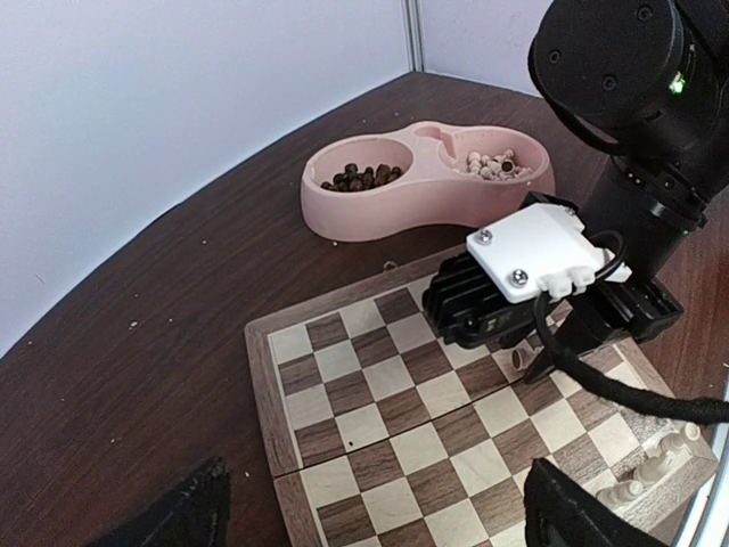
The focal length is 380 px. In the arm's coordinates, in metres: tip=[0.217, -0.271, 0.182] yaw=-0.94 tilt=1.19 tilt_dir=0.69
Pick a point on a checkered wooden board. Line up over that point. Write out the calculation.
Checkered wooden board: pixel (403, 438)
Where the gripper would land: (413, 537)
Gap right in the image: about -0.004 m
Gap up in the image: about 0.066 m
Image right, in the arm's axes = (cos(yaw), sin(yaw)) = (cos(-0.94), sin(-0.94)) = (0.590, -0.808)
Image up, in the arm's axes = (-sin(yaw), cos(yaw)) = (0.808, 0.590)
Move = gap right * image right + gap up * image up = -0.004 * (0.590, -0.808) + 0.066 * (0.808, 0.590) = (0.051, 0.042) m
Target = tip + move = (0.217, -0.271) + (0.051, 0.042) = (0.268, -0.229) m
Length of the move = sqrt(0.051^2 + 0.042^2) = 0.066 m
Lined up before the move (within 0.02 m)? 0.066 >= 0.02, so no
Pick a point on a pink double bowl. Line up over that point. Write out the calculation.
Pink double bowl: pixel (436, 193)
Where the gripper would land: (413, 537)
Gap right in the image: about 0.044 m
Gap up in the image: about 0.312 m
Image right, in the arm's axes = (cos(yaw), sin(yaw)) = (cos(-0.94), sin(-0.94)) = (0.590, -0.808)
Image up, in the arm's axes = (-sin(yaw), cos(yaw)) = (0.808, 0.590)
Move = gap right * image right + gap up * image up = 0.044 * (0.590, -0.808) + 0.312 * (0.808, 0.590) = (0.278, 0.149) m
Target = tip + move = (0.217, -0.271) + (0.278, 0.149) = (0.495, -0.122) m
Length of the move = sqrt(0.278^2 + 0.149^2) = 0.315 m
Lined up before the move (within 0.02 m)? 0.315 >= 0.02, so no
